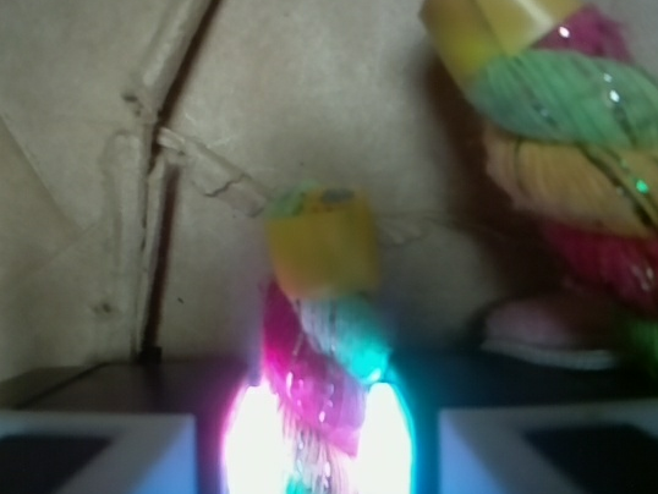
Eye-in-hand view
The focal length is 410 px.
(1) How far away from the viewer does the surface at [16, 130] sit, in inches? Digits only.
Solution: 2.3
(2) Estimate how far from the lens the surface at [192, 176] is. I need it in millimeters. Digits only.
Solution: 60
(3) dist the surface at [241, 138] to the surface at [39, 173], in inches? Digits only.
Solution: 1.3
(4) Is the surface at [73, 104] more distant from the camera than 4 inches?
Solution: no
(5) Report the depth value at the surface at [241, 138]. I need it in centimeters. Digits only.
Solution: 5.9
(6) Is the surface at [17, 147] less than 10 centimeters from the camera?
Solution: yes
